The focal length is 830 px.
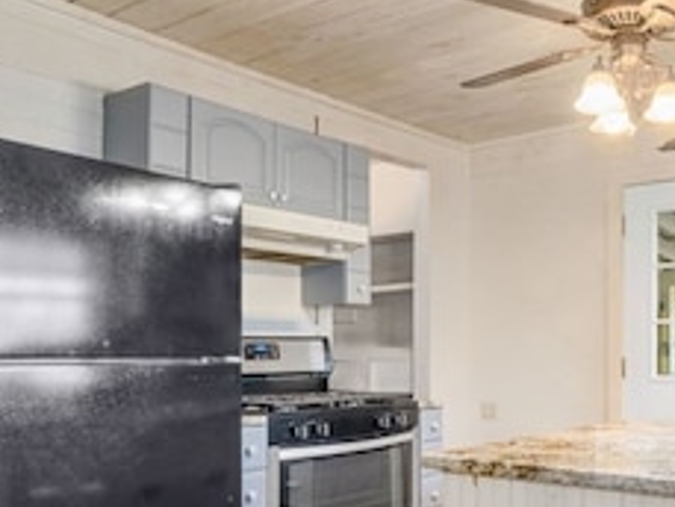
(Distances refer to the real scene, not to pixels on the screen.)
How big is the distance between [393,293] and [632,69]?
2.61 meters

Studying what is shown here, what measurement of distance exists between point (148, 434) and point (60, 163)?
2.52ft

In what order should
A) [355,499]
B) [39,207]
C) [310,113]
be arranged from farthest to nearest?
[310,113], [355,499], [39,207]

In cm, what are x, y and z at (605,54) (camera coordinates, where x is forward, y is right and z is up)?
(242, 79, 59)

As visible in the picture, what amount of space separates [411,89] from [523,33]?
33.4 inches

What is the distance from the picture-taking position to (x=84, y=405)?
2.43 m

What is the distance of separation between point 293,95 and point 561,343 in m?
1.80

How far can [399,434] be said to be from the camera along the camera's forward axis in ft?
11.6

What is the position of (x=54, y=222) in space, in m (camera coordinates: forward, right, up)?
(2.45, -0.68, 0.06)

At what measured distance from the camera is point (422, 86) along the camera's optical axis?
13.1 ft

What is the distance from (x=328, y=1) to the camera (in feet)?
10.5

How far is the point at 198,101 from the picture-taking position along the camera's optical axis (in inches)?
135

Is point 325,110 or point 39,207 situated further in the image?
point 325,110

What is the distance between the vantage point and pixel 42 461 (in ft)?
7.70

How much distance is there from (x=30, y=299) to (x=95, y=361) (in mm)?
228

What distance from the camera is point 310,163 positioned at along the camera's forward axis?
372cm

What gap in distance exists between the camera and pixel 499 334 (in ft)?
15.2

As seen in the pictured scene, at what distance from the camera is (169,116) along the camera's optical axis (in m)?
3.35

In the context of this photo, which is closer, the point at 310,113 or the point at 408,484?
the point at 408,484

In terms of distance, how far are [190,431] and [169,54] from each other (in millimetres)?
1719

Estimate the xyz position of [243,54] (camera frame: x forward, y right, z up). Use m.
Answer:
(3.81, -0.33, 0.80)

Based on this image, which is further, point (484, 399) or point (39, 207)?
point (484, 399)

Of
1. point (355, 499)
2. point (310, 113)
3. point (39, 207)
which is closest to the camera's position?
point (39, 207)
